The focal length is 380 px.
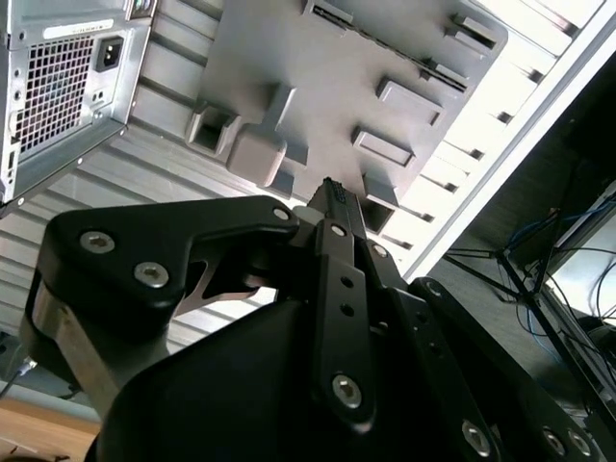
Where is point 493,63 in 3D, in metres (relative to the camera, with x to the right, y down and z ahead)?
(0.155, -0.137, 0.313)

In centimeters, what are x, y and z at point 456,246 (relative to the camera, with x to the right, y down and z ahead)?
(53.9, 6.8, 136.8)

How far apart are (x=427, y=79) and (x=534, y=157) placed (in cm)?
109.2

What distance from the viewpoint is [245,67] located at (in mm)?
325

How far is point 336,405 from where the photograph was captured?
0.063 metres

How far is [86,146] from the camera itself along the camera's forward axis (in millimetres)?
296

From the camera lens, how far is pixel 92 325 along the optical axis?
0.241ft

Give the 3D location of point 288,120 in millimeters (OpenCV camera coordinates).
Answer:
(-17, -97, 346)

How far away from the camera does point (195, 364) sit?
0.066 meters

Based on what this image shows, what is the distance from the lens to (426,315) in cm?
9.8

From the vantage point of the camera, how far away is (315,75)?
0.325 metres

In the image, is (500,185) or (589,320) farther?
(589,320)

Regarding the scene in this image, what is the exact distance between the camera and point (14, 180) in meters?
0.217

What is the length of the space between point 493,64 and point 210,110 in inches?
9.55

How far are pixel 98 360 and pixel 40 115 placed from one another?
237mm

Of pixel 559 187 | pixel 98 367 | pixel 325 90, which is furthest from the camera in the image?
pixel 559 187

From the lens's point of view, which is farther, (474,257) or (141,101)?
(474,257)

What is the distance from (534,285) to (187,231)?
1.216m

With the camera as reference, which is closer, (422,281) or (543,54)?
(422,281)

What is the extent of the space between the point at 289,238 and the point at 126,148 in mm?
322

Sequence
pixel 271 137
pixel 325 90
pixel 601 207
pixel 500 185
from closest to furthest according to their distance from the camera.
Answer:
pixel 271 137
pixel 325 90
pixel 500 185
pixel 601 207

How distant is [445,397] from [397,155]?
30.0cm

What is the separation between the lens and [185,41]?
0.321m
